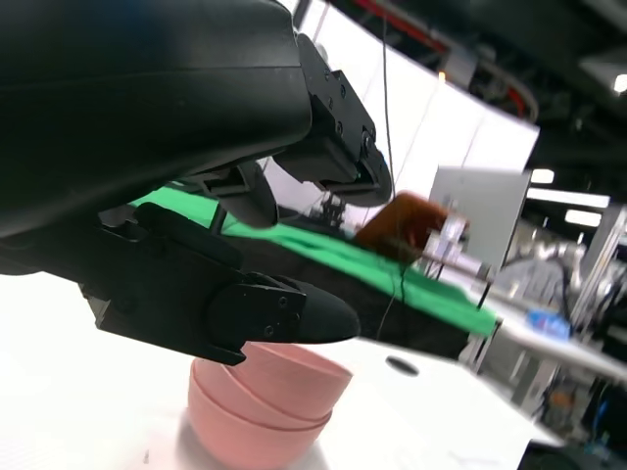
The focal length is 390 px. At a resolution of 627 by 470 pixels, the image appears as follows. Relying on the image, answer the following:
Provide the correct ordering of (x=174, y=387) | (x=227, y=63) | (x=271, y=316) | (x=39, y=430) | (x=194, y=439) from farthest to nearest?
(x=174, y=387) > (x=194, y=439) > (x=39, y=430) > (x=271, y=316) > (x=227, y=63)

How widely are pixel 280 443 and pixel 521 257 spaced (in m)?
2.68

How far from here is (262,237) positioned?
33.45 inches

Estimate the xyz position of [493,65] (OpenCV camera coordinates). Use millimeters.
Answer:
(1668, -1629, 3684)

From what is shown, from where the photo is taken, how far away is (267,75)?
77mm

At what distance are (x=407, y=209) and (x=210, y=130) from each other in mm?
1093

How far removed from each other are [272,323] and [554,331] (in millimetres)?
1452

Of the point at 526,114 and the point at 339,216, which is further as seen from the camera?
the point at 526,114

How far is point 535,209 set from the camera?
4932 mm

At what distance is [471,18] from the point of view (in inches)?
125.37

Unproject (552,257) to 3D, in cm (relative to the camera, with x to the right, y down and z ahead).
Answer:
(146.5, 13.8, 242.2)

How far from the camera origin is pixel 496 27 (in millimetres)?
3216

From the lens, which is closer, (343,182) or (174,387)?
(343,182)

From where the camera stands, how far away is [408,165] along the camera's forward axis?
82.79 inches

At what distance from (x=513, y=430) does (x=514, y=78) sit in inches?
161.58

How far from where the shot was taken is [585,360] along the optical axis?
45.23 inches

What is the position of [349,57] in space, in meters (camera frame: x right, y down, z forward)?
(0.152, -0.887, 1.927)

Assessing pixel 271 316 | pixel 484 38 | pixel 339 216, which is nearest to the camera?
pixel 271 316

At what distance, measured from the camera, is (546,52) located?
329.7 cm

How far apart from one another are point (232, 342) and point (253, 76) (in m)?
0.07

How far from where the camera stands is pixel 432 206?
1.06 meters

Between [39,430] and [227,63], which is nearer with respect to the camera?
[227,63]

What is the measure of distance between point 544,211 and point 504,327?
177.34 inches
